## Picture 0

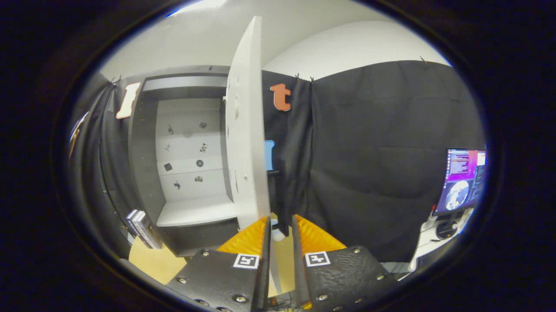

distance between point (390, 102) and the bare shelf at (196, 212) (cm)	126.6
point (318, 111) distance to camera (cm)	116.8
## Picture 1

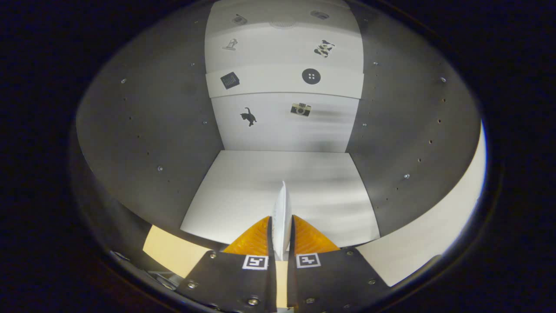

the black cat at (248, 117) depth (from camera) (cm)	32.1
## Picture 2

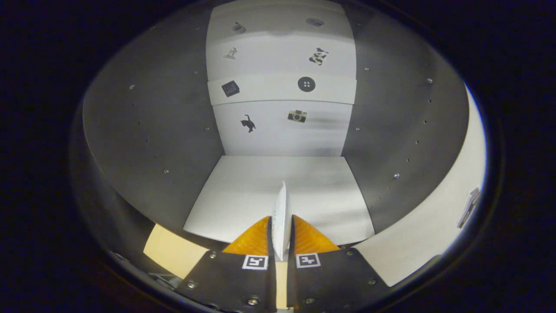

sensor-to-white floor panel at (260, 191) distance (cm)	28.0
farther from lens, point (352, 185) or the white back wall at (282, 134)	white back wall at (282, 134)
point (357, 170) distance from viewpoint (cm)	28.7
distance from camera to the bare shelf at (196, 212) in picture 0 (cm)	47.7
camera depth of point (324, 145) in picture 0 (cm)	114.6
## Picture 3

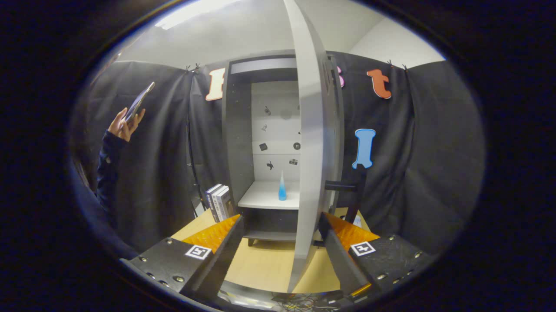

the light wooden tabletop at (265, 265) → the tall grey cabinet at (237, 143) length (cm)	62.0
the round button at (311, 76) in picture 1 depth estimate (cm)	24.4
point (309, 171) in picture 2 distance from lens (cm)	32.6
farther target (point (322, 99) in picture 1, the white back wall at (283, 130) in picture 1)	white back wall at (283, 130) in picture 1
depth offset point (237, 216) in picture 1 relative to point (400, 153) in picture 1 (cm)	6.7
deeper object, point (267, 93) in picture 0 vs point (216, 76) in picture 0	point (267, 93) in picture 0
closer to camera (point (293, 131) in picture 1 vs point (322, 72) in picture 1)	point (322, 72) in picture 1
